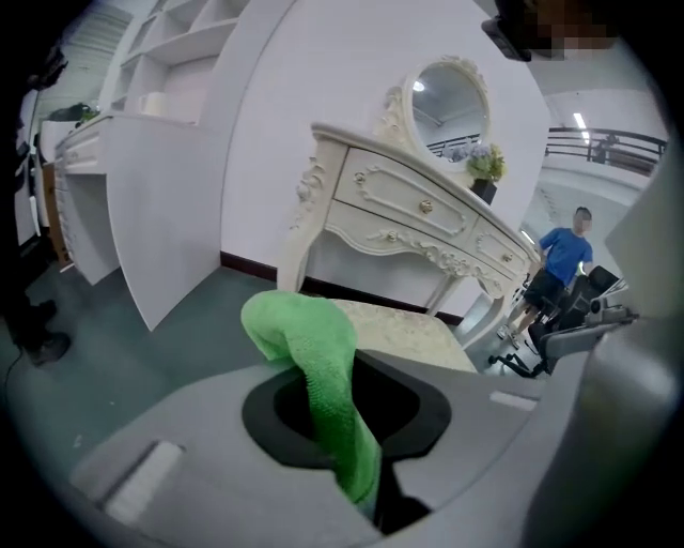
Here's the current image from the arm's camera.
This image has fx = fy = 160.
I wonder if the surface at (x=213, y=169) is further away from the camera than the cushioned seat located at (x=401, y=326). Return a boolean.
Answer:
True
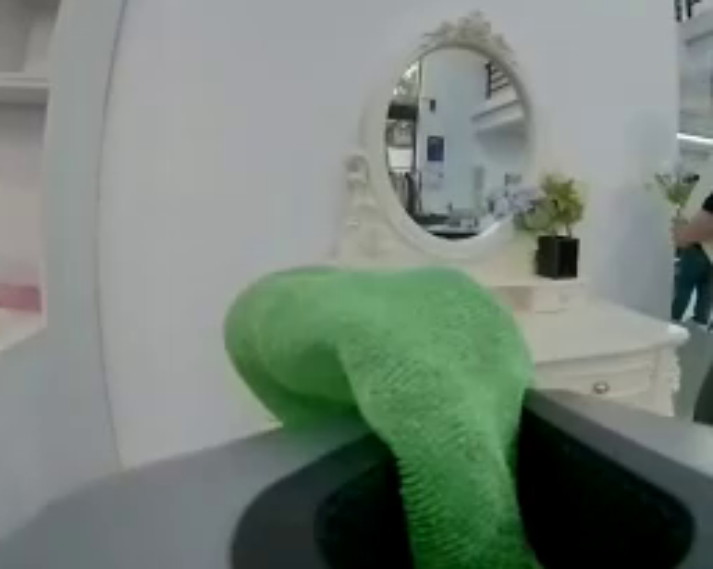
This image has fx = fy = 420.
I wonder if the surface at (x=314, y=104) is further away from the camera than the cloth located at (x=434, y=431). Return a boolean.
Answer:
True
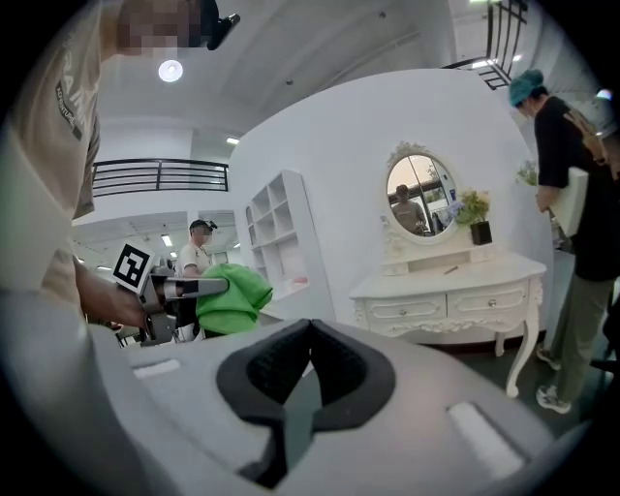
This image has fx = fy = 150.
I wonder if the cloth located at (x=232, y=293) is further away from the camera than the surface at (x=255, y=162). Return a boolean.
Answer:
False
